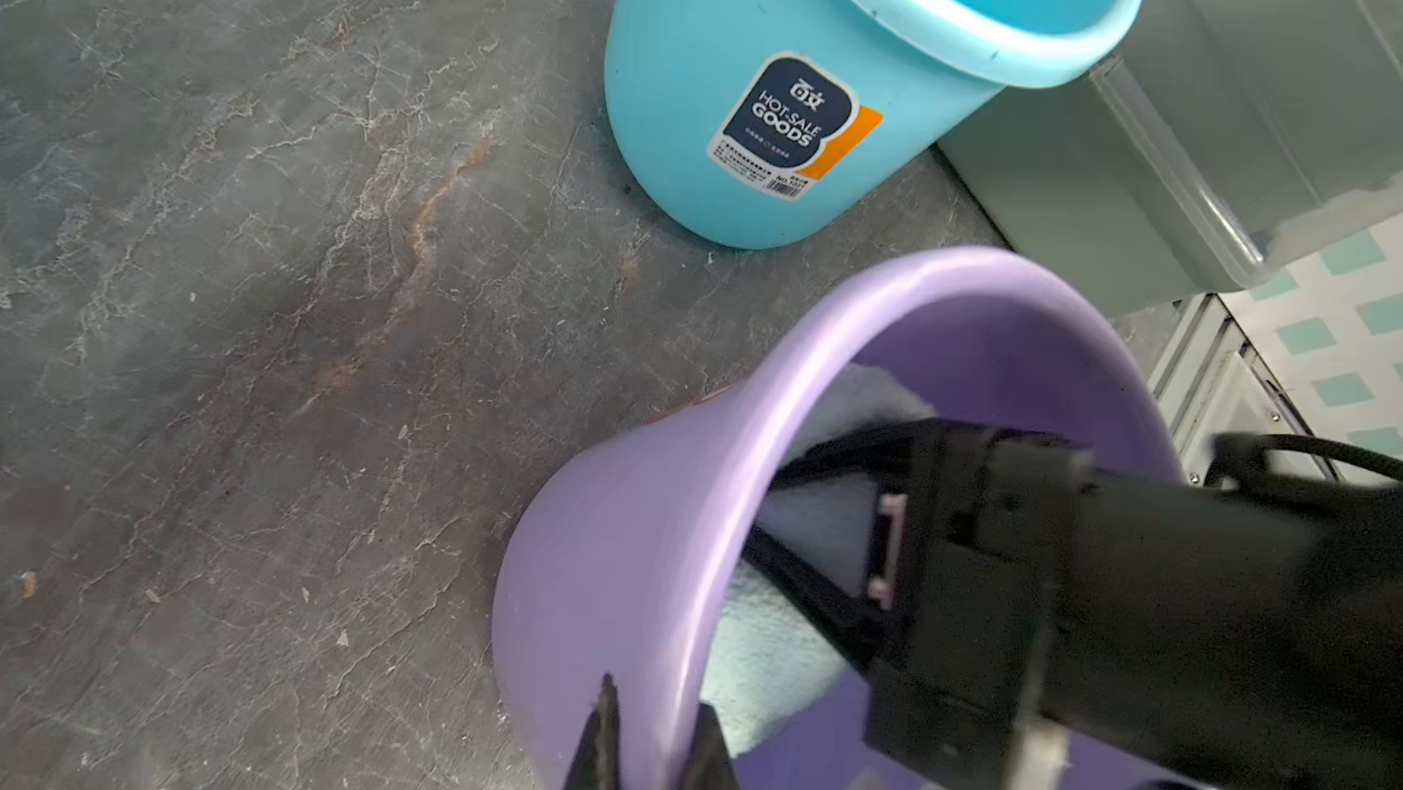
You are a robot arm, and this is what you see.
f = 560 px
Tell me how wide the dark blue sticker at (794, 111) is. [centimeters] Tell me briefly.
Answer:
Measured across, the dark blue sticker at (794, 111) comes to 3.8 cm.
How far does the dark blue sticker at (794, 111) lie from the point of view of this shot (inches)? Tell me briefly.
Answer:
Looking through the camera, the dark blue sticker at (794, 111) is about 9.0 in away.
